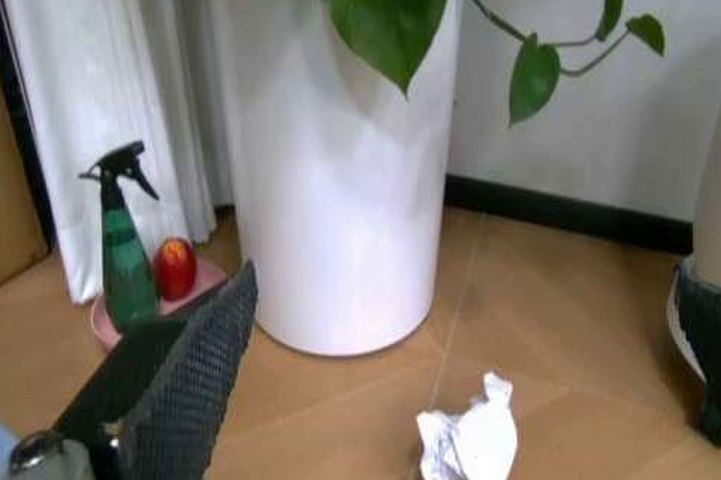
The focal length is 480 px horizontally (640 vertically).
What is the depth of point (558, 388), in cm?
75.2
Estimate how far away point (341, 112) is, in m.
0.61
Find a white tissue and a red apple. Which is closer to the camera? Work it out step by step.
White tissue: pixel (471, 444), depth ≈ 58.6 cm
Red apple: pixel (175, 265), depth ≈ 81.9 cm
Depths: 58.6 < 81.9
Answer: white tissue
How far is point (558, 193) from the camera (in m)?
1.10
